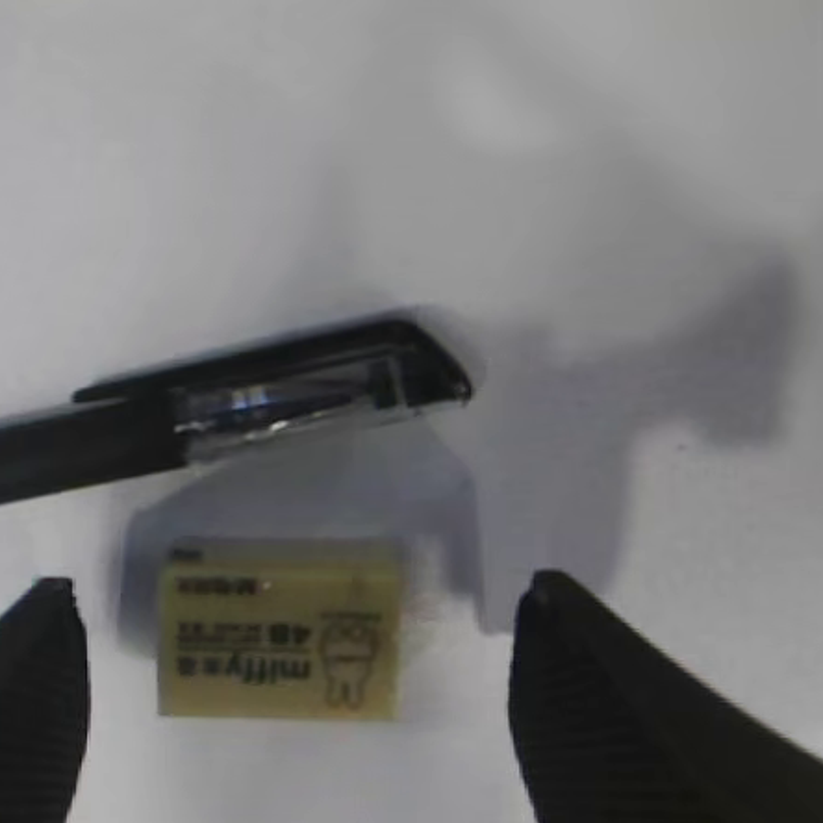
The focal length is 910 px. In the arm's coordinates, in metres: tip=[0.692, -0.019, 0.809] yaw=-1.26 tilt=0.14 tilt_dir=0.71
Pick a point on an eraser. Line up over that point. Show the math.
Eraser: pixel (284, 629)
Where the gripper would land: (293, 601)
Gap right in the image ≈ -0.001 m
Gap up in the image ≈ -0.002 m
Image right, in the arm's axes = (cos(yaw), sin(yaw)) = (cos(-1.26), sin(-1.26)) = (0.306, -0.952)
Image up, in the arm's axes = (-sin(yaw), cos(yaw)) = (0.952, 0.306)
Move = gap right * image right + gap up * image up = -0.001 * (0.306, -0.952) + (-0.002) * (0.952, 0.306) = (-0.002, 0.000) m
Goal = tip + move = (0.692, -0.019) + (-0.002, 0.000) = (0.690, -0.019) m
Length of the move = sqrt((-0.002)^2 + 0.000^2) = 0.002 m
Lined up already (within 0.02 m)? 0.002 < 0.02, so yes
